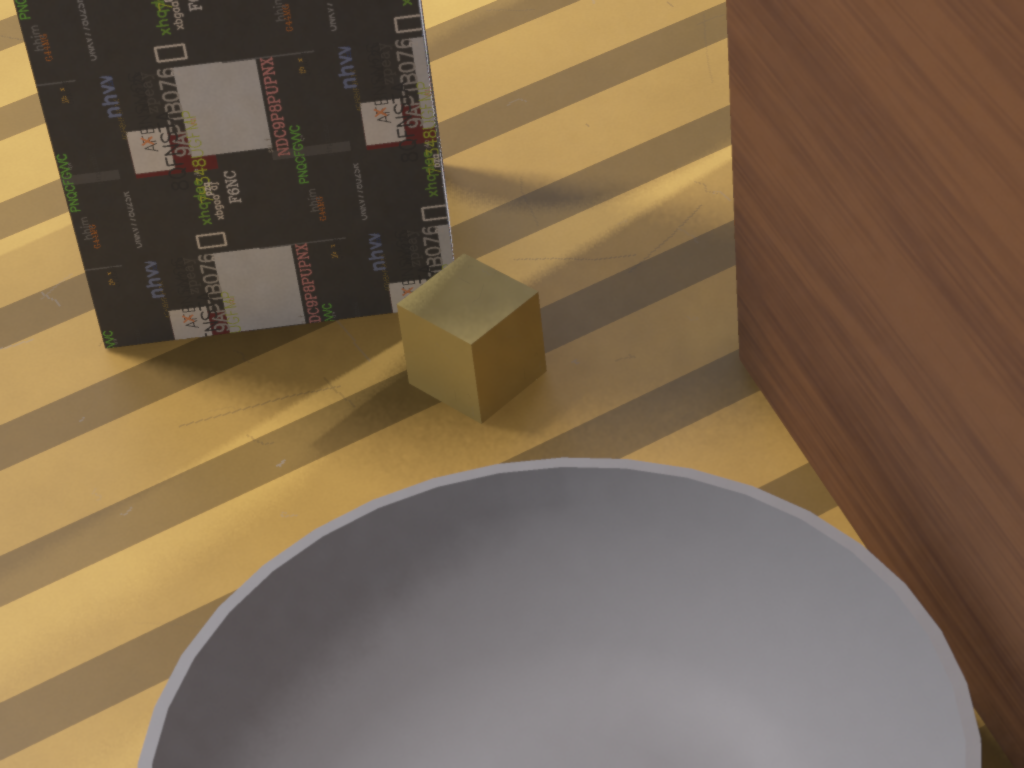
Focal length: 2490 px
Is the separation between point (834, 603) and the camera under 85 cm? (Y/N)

Y

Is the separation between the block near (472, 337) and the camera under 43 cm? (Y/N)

N

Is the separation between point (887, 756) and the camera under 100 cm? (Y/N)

Y

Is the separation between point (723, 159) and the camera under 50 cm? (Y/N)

N

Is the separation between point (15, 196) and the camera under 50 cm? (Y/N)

N

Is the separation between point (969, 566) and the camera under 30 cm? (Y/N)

N

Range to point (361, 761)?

approximately 54.5 cm

